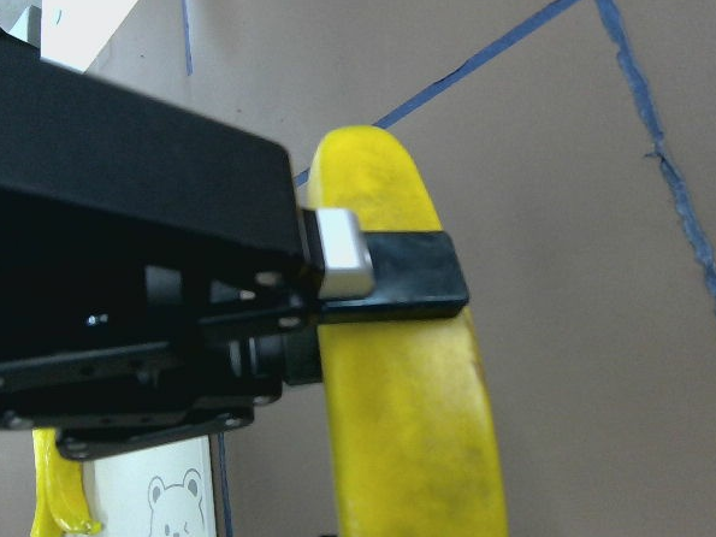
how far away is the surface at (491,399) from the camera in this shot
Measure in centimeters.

Roughly 31.9 centimeters from the viewpoint.

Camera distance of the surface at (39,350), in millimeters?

The surface at (39,350) sits about 106 millimeters away.

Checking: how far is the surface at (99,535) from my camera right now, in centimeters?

I'd estimate 61.7 centimeters.

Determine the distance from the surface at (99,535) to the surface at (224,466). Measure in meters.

~0.251 meters

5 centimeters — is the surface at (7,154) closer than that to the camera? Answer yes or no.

No

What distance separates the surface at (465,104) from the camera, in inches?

That's 14.1 inches.

